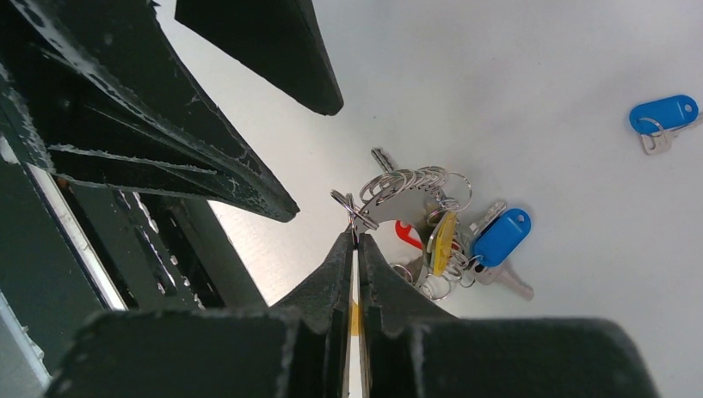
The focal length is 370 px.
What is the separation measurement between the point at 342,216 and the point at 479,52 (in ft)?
0.50

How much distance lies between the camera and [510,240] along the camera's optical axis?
0.820ft

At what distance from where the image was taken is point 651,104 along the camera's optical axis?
255 mm

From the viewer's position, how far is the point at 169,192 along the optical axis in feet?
0.44

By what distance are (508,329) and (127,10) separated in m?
0.09

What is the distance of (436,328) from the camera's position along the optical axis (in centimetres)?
3.3

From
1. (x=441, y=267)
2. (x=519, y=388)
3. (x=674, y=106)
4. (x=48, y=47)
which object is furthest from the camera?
(x=674, y=106)

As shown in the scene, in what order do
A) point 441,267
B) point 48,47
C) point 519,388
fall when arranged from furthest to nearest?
1. point 441,267
2. point 48,47
3. point 519,388

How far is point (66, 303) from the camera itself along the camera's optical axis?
0.27 m

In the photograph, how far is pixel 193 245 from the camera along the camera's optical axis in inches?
10.76

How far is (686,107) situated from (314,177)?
26.8 centimetres

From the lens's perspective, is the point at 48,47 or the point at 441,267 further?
the point at 441,267

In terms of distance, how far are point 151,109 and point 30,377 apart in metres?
0.30

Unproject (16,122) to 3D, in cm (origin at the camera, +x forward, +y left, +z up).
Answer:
(9.0, 8.1, 1.8)

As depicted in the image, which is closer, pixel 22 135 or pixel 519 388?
pixel 519 388

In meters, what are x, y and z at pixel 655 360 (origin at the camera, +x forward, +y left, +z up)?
(0.260, -0.219, -0.117)

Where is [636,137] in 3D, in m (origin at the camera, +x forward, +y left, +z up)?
(0.259, -0.205, 0.045)

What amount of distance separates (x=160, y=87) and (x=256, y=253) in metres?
0.19

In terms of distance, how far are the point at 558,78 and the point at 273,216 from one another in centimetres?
23.3

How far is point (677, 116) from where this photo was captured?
25.3 cm

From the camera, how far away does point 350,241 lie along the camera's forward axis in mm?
129

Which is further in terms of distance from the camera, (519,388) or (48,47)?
(48,47)

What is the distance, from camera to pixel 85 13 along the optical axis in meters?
0.06
